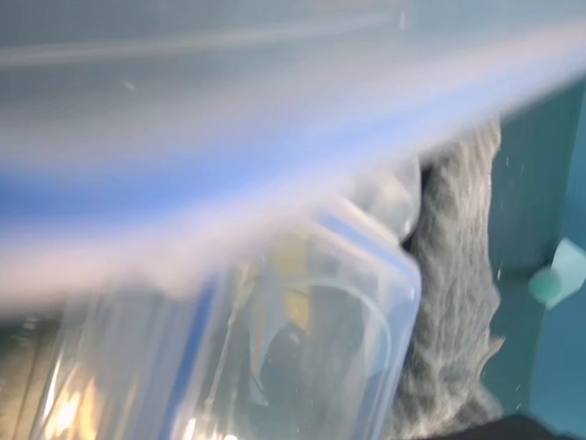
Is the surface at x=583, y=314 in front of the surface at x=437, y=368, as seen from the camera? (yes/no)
No
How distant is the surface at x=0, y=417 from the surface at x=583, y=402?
69.7 centimetres
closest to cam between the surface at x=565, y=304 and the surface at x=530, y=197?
The surface at x=530, y=197
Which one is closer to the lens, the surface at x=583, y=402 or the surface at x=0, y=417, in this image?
The surface at x=0, y=417
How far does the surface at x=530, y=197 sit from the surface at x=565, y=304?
22.6 centimetres
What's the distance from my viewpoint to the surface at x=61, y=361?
9.6 centimetres
